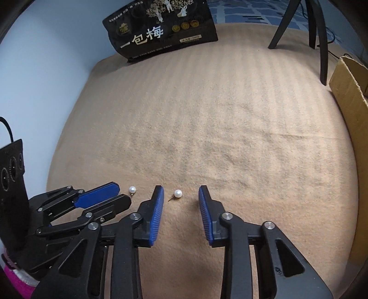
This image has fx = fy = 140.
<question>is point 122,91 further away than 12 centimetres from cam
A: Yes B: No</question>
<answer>A: Yes</answer>
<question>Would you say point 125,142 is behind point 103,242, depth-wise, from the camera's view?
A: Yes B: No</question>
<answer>A: Yes</answer>
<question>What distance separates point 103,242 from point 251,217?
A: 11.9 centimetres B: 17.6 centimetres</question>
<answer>A: 11.9 centimetres</answer>
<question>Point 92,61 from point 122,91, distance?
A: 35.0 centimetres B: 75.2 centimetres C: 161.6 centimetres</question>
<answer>A: 35.0 centimetres</answer>
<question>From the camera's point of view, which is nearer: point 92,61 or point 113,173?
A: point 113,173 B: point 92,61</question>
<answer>A: point 113,173</answer>
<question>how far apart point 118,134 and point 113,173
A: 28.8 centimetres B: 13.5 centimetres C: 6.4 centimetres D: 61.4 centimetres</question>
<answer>C: 6.4 centimetres</answer>
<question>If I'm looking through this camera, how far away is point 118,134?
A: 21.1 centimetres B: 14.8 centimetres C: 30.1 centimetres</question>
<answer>A: 21.1 centimetres</answer>
